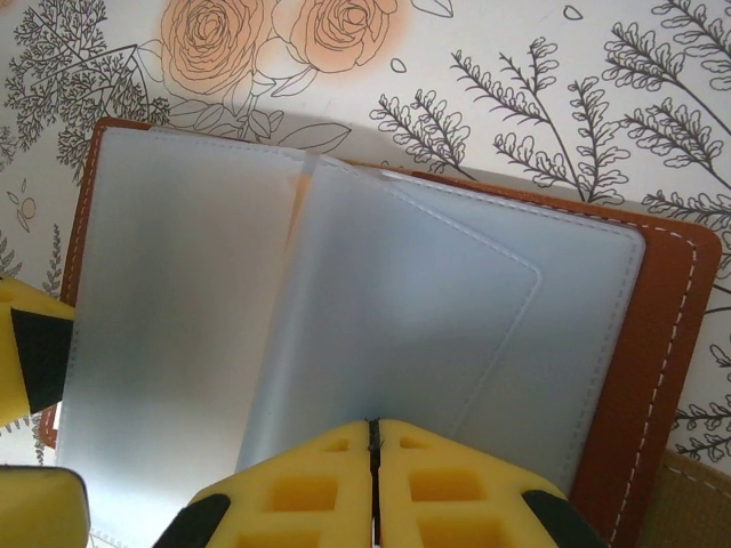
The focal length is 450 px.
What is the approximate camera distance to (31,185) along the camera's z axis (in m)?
0.152

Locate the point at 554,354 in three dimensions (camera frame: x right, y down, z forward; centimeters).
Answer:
(3.5, 1.5, 8.3)

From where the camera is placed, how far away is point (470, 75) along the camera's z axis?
0.098 meters

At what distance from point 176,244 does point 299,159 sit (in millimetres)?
36

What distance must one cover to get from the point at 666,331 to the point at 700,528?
0.115 feet

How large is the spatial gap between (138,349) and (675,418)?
0.114m

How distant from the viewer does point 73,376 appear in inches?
4.46

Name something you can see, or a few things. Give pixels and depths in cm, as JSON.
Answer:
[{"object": "card holder", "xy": [668, 344], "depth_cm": 7.8}]

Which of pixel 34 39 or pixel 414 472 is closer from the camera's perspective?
pixel 414 472

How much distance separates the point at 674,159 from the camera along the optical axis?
0.273 ft

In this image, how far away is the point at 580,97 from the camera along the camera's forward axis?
89 mm

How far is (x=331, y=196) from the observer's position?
8.9 cm

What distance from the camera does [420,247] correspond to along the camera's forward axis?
88 mm

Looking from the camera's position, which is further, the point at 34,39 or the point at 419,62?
the point at 34,39

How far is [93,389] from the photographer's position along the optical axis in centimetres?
11.1

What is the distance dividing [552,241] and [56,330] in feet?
0.393

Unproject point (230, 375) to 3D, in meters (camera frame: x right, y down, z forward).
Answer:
(-0.030, 0.022, 0.098)

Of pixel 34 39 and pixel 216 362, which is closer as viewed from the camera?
pixel 216 362
